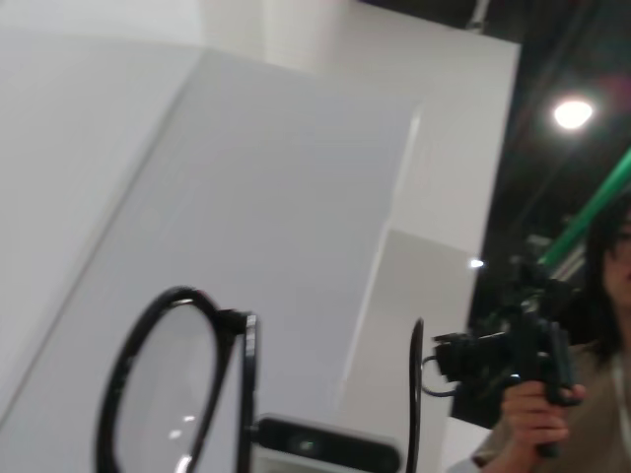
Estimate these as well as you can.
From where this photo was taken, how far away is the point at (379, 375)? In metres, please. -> 1.89
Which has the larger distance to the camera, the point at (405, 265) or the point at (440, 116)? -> point at (440, 116)
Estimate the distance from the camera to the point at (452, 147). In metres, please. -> 2.33
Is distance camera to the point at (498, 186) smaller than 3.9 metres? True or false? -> false
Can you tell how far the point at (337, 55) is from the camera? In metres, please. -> 2.54
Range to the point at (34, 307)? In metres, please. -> 0.76
